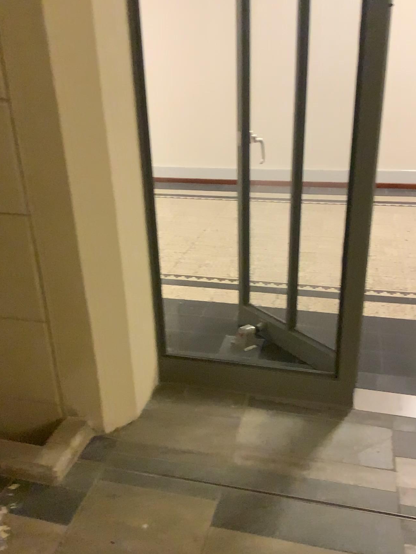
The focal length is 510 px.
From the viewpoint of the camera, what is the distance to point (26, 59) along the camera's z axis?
1.61 meters

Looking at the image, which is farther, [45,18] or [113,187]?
[113,187]

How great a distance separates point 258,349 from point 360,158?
45.2 inches

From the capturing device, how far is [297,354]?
2.33 meters

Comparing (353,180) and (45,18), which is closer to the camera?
(45,18)

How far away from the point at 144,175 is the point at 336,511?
1.40m

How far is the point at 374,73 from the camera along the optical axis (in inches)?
67.5

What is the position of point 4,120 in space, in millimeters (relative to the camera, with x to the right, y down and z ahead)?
(-677, -523, 1706)

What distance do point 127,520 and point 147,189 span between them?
1.21 m

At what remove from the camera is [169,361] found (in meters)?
2.50

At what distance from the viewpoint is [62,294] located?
1.93 metres

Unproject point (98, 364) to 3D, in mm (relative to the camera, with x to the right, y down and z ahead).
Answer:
(-425, 339, 2017)

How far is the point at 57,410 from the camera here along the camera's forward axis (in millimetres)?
2177

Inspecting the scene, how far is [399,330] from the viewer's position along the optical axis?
2.81 meters

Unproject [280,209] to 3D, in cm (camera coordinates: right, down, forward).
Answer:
(46, -43, 325)

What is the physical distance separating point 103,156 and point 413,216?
3698 mm

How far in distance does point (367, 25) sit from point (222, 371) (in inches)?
59.8

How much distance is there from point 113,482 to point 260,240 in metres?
1.83

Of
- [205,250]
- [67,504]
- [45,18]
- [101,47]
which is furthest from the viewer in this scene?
[205,250]

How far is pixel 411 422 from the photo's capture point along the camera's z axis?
2115 mm

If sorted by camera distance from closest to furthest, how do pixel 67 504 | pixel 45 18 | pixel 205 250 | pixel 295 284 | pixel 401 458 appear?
pixel 45 18 < pixel 67 504 < pixel 401 458 < pixel 295 284 < pixel 205 250

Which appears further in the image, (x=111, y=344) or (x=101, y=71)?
(x=111, y=344)

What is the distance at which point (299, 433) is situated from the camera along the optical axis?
6.83ft
